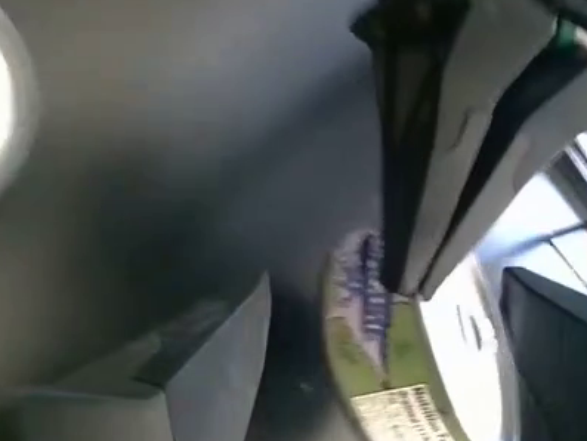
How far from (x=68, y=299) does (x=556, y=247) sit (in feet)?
1.319

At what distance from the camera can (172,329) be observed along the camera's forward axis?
0.077 metres

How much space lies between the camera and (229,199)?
0.638 ft

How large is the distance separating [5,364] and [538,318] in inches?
5.02

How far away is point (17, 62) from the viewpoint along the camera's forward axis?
0.124 meters

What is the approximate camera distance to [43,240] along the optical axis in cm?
14.6

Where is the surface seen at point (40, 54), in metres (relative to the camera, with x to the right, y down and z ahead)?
(-0.082, -0.055, 0.164)

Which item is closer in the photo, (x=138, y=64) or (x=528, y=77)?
(x=528, y=77)

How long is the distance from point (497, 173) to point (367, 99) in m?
0.177

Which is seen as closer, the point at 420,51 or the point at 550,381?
the point at 550,381

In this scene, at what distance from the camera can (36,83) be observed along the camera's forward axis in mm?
160

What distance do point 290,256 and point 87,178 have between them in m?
0.083

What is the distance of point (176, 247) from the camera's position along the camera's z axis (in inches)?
6.77

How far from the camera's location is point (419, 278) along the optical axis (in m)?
0.128

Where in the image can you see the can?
(447, 367)

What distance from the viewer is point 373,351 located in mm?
138

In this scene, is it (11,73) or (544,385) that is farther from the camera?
(11,73)

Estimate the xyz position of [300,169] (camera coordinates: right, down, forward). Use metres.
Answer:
(0.004, -0.024, 0.227)
